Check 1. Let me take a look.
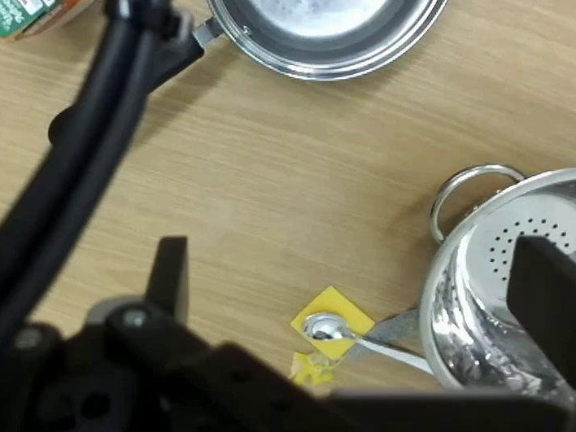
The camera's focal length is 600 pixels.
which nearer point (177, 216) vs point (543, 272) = point (543, 272)
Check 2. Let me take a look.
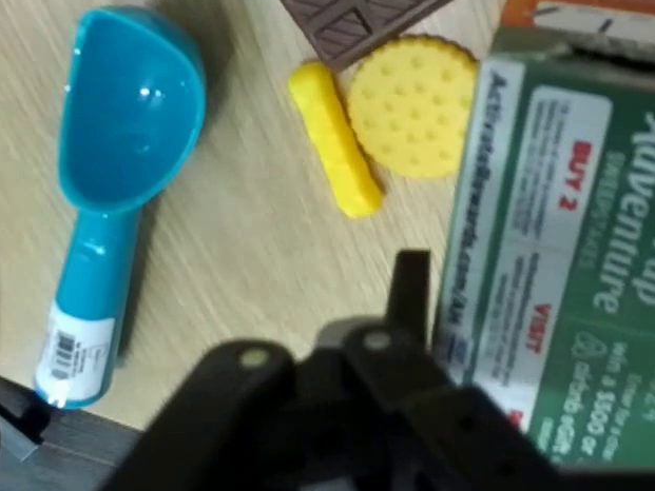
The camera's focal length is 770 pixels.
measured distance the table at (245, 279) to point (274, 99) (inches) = 3.0
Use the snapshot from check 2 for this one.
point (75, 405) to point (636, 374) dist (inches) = 10.1
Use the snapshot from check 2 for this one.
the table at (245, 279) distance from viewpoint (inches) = 12.0
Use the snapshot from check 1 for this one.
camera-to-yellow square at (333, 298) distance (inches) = 24.0
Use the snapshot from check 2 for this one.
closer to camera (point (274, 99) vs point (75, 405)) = point (274, 99)
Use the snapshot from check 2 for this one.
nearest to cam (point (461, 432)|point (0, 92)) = point (461, 432)
